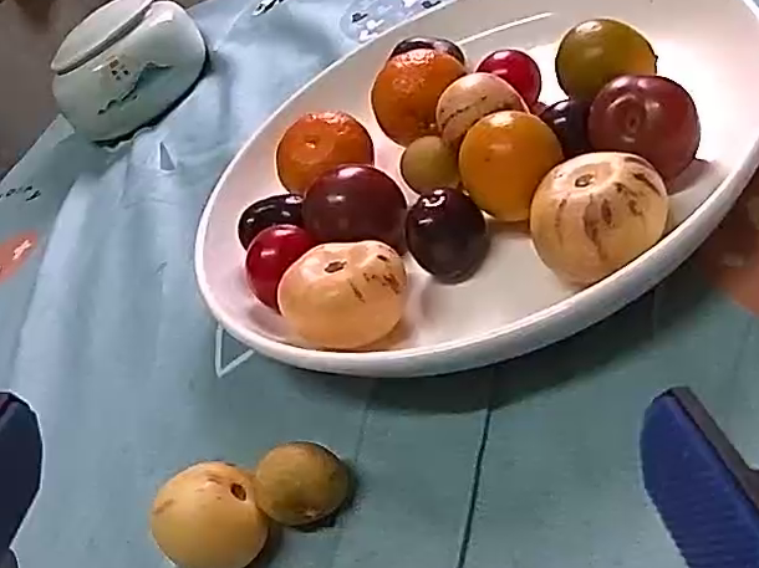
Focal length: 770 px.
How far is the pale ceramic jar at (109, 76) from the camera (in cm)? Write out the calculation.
Physical size ≈ 13.4 cm
Edge pixels: (62, 113), (189, 15)
Apparent size = √((189 - 62)² + (113 - 15)²) = 160 px
Depth = focal length × physical size / apparent size = 770 × 13.4 / 160 = 64.5 cm
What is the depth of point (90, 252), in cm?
46.4
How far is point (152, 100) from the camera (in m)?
0.600
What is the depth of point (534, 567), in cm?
17.9
